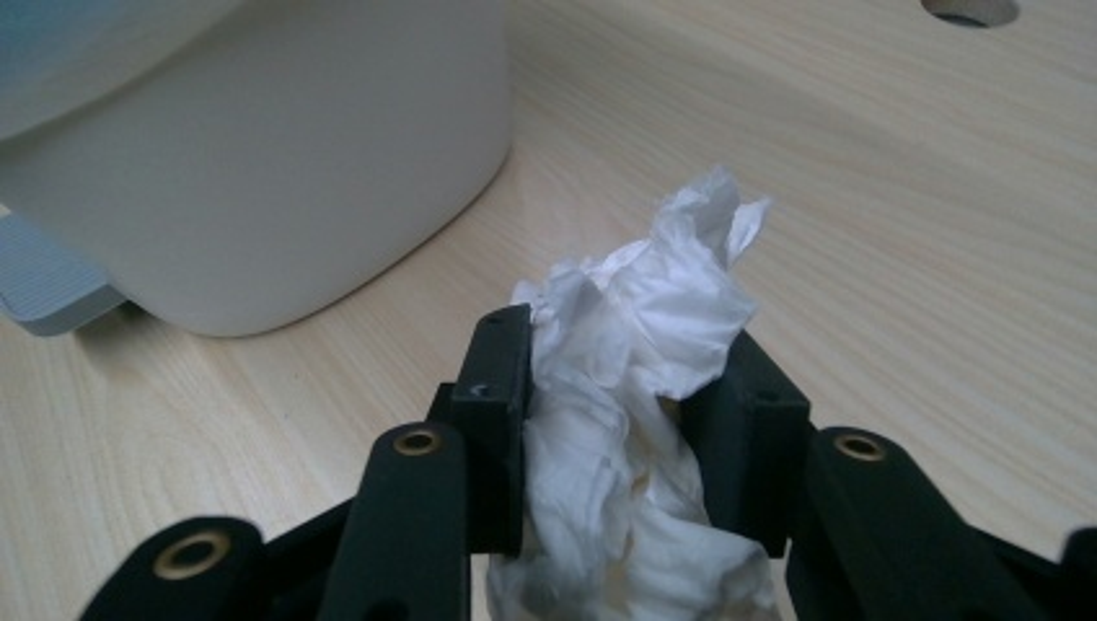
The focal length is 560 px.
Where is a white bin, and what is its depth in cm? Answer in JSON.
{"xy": [278, 156], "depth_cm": 16.8}
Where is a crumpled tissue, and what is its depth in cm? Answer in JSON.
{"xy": [640, 376], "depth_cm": 8.7}
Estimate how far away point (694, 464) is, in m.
0.088
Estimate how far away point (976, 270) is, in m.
0.216
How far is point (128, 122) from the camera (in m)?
0.138
